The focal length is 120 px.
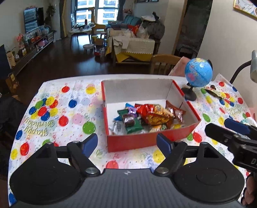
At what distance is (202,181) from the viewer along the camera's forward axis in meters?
0.043

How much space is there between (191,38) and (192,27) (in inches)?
34.59

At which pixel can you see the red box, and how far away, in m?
(136, 141), 0.299 m

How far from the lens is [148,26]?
5.858ft

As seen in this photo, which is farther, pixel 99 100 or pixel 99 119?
pixel 99 100

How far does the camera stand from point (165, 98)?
20.56 inches

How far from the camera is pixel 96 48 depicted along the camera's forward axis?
2.580m

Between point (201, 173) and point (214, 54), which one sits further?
point (214, 54)

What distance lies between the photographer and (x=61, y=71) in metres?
1.971

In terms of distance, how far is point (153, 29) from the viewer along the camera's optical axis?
1726mm

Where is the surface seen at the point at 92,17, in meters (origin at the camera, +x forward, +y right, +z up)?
(3.398, -1.289, 3.291)

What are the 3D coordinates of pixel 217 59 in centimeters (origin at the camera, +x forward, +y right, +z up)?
(83.7, 86.1, 45.2)

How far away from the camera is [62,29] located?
10.981 ft

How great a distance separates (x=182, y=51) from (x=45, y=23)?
459.0 cm

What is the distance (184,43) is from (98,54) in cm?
257.8

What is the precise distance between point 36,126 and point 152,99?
0.490 metres

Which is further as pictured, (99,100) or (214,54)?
(214,54)

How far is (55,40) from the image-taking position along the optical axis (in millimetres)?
3395

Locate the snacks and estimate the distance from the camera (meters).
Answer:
[149, 116], 0.344 meters
